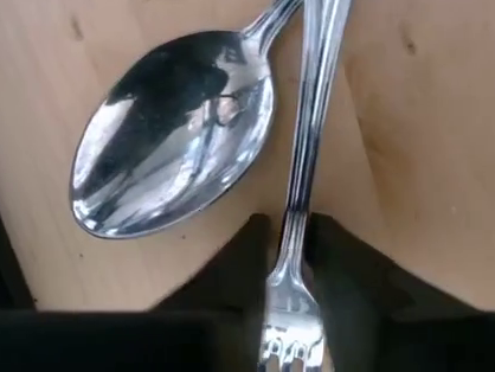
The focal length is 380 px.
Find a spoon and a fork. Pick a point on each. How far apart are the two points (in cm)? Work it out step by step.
Spoon: pixel (174, 139), depth ≈ 8.6 cm
Fork: pixel (293, 328), depth ≈ 9.8 cm
Offset across the image ≈ 5.5 cm
Depth offset = 9.8 − 8.6 = 1.2 cm
Straight-line distance = √(offset across the image² + depth offset²) = √(5.5² + 1.2²) = 5.6 cm
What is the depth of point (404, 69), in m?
0.09
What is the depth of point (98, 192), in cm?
9.1
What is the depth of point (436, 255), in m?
0.10
